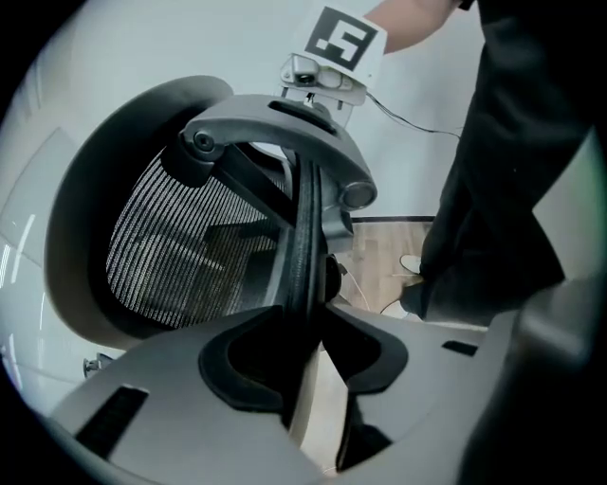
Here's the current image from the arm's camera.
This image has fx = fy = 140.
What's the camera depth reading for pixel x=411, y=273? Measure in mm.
885
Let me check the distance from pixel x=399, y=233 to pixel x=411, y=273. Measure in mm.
331
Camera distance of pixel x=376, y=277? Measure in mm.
958
